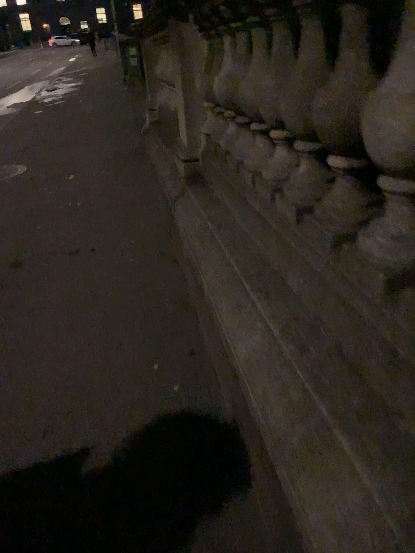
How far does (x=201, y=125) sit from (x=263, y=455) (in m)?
2.04

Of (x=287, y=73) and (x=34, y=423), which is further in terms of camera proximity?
(x=34, y=423)

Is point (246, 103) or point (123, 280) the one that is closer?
point (246, 103)

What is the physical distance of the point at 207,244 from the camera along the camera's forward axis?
6.88ft

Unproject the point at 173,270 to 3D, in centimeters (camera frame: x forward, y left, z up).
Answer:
(285, 21, 0)

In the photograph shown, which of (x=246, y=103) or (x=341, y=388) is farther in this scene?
(x=246, y=103)

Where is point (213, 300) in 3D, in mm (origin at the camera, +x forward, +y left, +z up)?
(1776, -29, -116)

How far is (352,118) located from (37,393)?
5.53 ft

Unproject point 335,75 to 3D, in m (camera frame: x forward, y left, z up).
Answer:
(1.18, -0.33, 0.50)

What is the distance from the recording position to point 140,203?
3953 mm

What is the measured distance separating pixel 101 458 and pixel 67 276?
1511 mm

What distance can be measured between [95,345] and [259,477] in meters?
1.19

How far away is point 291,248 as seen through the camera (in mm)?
1446

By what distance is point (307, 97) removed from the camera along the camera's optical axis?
119 cm

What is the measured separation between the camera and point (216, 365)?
74.3 inches

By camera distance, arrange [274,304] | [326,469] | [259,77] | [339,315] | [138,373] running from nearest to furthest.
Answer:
[326,469]
[339,315]
[274,304]
[259,77]
[138,373]

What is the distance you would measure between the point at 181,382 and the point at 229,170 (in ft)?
3.45

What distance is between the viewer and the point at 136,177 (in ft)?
15.1

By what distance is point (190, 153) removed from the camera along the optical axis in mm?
2861

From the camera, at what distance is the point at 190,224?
8.09ft

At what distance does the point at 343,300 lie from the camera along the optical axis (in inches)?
42.9

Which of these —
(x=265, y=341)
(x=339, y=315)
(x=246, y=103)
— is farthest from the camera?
(x=246, y=103)

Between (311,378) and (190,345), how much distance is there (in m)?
1.15
